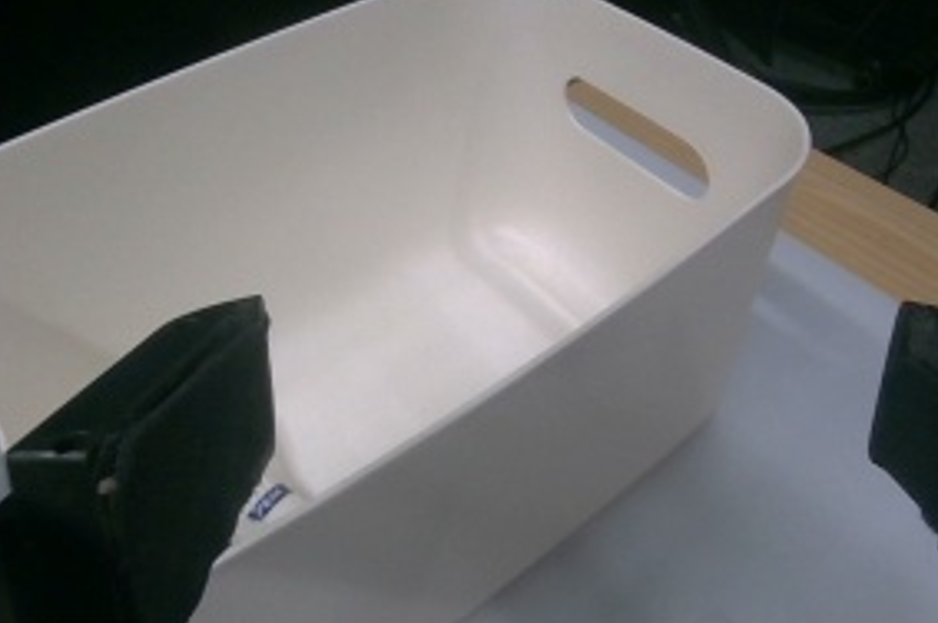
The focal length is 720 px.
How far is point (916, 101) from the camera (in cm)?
151.3
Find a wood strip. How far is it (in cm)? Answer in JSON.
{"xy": [906, 250], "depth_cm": 40.7}
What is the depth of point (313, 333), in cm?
35.9
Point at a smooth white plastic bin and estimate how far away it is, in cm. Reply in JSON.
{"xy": [366, 173], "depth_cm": 33.9}
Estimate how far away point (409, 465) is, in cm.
15.9
